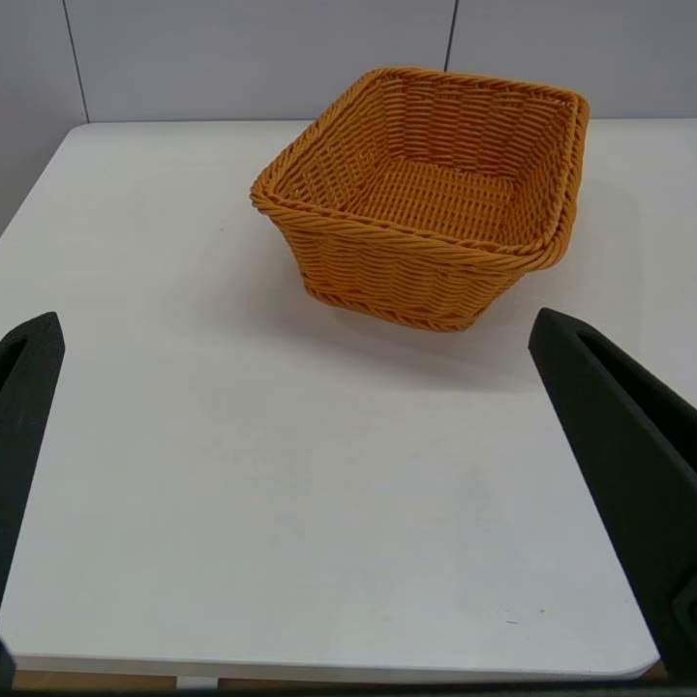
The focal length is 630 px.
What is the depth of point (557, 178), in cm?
42.0
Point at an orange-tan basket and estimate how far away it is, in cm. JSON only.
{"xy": [425, 193], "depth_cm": 55.7}
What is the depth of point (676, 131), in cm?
66.5
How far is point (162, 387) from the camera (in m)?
0.40
